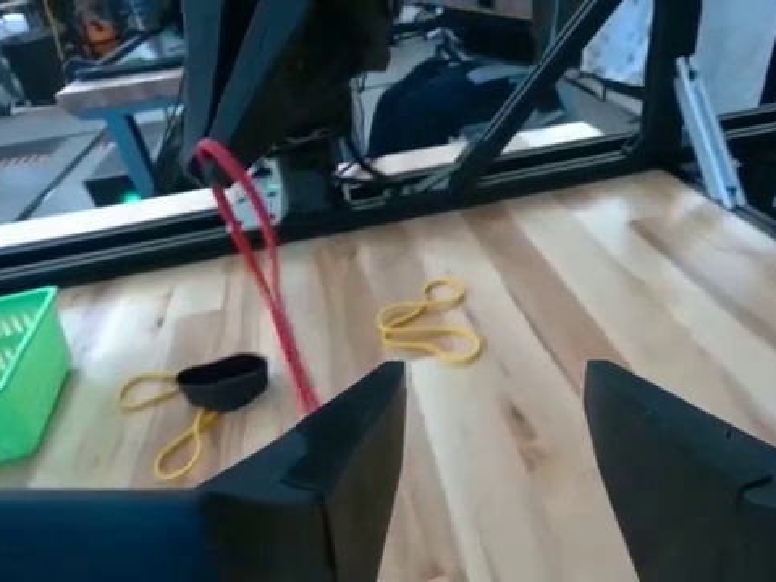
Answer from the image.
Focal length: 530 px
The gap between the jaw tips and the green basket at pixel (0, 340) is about four hundred six millimetres.
